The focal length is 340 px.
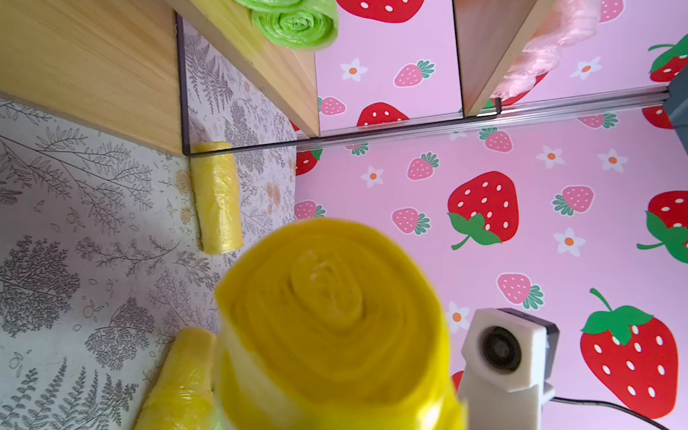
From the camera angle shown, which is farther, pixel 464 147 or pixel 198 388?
pixel 464 147

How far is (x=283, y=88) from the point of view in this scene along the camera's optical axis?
0.27 m

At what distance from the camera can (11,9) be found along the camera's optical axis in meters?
0.23

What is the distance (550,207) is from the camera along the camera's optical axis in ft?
2.53

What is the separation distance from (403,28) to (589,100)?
516 mm

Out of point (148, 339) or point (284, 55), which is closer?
point (284, 55)

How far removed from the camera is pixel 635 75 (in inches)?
30.14

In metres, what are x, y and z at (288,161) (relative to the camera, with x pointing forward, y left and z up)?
(0.800, 0.131, 0.119)

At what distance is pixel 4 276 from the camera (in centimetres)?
21.9

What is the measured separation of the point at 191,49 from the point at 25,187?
283mm

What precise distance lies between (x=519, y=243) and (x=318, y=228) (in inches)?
30.63

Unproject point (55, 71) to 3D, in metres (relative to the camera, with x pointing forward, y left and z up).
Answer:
(0.257, 0.218, 0.102)

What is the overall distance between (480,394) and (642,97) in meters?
0.97

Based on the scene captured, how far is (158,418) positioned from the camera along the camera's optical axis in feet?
0.99

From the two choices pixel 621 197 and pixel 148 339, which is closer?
pixel 148 339

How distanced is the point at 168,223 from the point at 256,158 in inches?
10.53

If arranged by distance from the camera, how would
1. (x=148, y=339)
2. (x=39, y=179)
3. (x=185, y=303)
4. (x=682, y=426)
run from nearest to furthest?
(x=39, y=179) < (x=148, y=339) < (x=185, y=303) < (x=682, y=426)

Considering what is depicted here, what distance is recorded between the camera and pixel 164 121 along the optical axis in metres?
0.38

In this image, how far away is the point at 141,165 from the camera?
1.125 ft

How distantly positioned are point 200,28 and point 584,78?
2.970ft

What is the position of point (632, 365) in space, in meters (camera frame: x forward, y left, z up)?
(0.638, -0.554, -0.269)

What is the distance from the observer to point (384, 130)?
88.3 centimetres

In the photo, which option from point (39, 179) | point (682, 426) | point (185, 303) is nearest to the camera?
point (39, 179)
